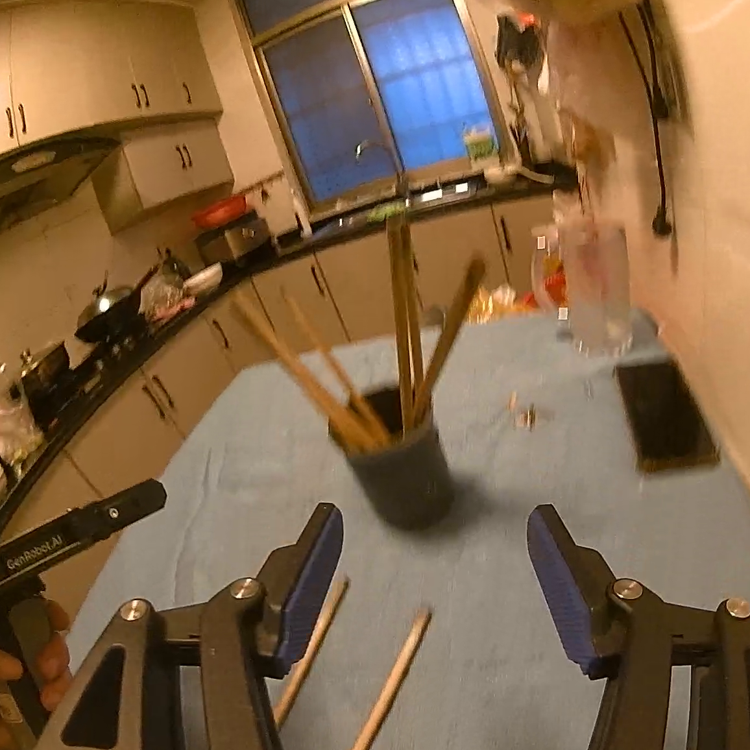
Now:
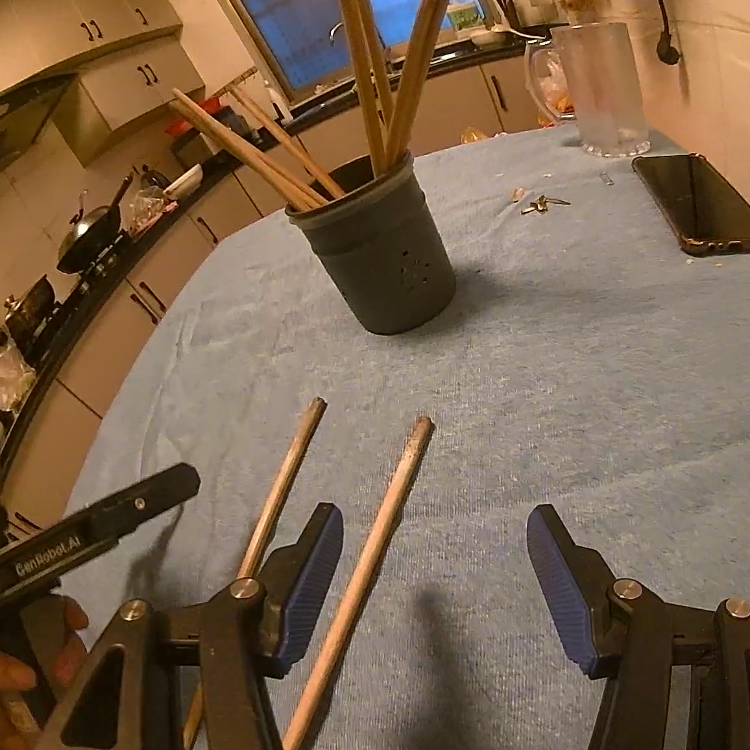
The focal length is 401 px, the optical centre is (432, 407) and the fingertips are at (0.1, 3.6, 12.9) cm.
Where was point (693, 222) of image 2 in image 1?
[651, 445]
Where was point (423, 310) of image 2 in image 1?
[428, 514]
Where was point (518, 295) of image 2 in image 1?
[502, 510]
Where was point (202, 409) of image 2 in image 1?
[233, 556]
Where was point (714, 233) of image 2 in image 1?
[666, 457]
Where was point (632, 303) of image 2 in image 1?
[591, 525]
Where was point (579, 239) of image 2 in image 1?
[557, 458]
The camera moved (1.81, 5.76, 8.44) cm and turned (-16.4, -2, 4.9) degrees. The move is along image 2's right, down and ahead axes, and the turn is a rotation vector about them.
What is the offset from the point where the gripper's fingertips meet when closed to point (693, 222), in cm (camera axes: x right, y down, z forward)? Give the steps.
In image 1: (651, 445)
Lens distortion: too large to triangulate
Estimated depth ≈ 21.6 cm
Right of the camera ≈ 18.4 cm
Down from the camera ≈ -13.0 cm
From the fingertips = (right, down, depth) - fingertips = (18.4, -13.0, 21.6) - (0.1, 3.6, 12.9) = (18.3, -16.6, 8.7) cm
Between the fingers? no
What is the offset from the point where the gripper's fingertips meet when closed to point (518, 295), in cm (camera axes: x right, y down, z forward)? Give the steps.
In image 1: (502, 510)
Lens distortion: too large to triangulate
Estimated depth ≈ 23.8 cm
Right of the camera ≈ 5.3 cm
Down from the camera ≈ -6.9 cm
From the fingertips = (right, down, depth) - fingertips = (5.3, -6.9, 23.8) - (0.1, 3.6, 12.9) = (5.2, -10.5, 10.9) cm
Between the fingers? no
